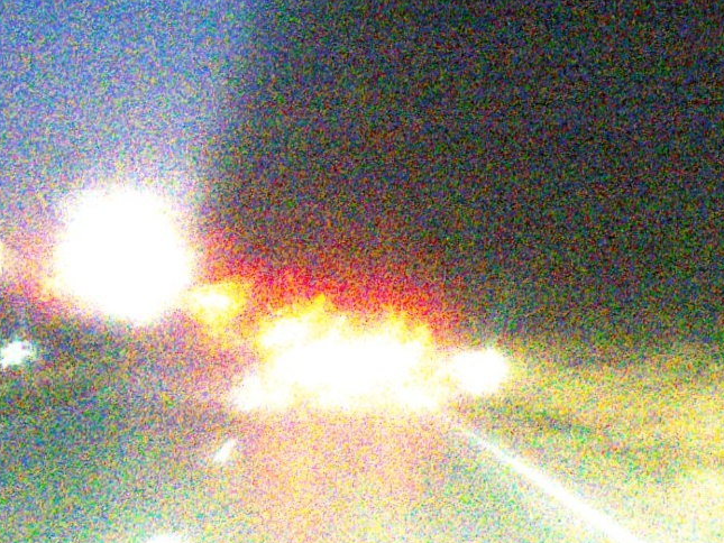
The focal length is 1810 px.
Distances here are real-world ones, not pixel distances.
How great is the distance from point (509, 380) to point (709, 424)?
19083 mm

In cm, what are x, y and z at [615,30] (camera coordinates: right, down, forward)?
(420, -381, 3008)

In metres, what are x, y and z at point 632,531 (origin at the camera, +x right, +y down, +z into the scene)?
(2.08, 1.90, 13.82)

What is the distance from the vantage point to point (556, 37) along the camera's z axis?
2997 cm

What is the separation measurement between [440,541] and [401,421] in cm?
1640

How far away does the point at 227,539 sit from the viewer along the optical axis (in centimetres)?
1339

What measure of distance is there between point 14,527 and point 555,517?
4.26m

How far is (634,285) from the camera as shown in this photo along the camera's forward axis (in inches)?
1710

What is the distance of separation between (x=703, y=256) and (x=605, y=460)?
1718cm

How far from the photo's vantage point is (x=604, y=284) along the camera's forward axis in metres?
43.7

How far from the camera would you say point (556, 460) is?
20.5 m

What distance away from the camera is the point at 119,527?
45.9ft

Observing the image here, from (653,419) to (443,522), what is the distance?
892cm

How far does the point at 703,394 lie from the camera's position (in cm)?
2342

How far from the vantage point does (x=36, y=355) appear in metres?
35.1

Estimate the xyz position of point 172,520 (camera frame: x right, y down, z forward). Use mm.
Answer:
(-1454, 1816, 13866)

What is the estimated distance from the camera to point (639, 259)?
142ft

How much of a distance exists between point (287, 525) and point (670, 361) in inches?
757
